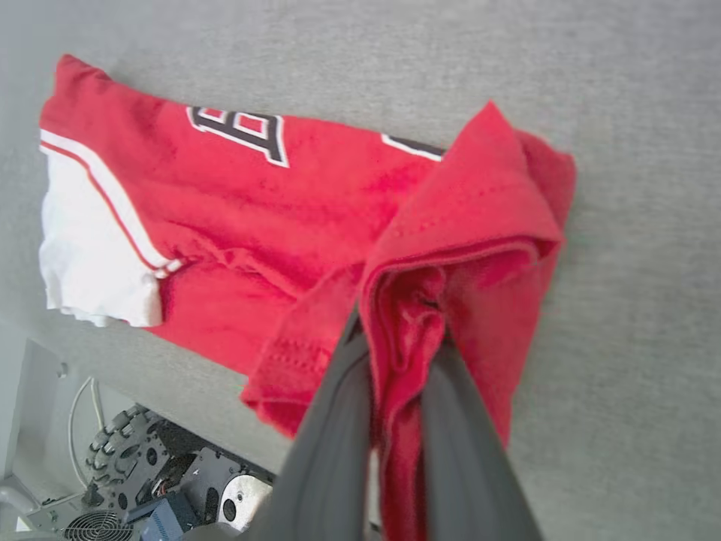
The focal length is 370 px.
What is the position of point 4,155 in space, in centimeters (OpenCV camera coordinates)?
(-33.4, -10.8, 35.8)

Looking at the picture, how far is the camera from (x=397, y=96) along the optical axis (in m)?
0.171

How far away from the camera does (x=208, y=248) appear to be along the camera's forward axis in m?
0.213

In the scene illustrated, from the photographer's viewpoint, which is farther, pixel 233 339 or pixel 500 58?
pixel 233 339

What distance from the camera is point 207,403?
0.767 ft

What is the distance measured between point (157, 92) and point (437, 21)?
7.50 inches

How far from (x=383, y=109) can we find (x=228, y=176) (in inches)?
3.67

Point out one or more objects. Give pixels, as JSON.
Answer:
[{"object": "garment", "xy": [431, 256]}]

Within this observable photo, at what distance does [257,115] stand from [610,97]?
0.550ft

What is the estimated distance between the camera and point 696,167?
0.121 meters

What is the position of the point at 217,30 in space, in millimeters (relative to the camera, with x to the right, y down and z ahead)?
(-87, -147, 228)

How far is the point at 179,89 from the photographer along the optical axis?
241 millimetres

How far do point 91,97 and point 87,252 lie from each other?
10.5 centimetres

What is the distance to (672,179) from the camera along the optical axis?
12.4 cm

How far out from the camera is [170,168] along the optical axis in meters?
0.233

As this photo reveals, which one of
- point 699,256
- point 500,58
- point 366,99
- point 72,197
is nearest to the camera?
point 699,256

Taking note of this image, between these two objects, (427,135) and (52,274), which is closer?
(427,135)

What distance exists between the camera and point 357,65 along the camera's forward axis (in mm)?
182
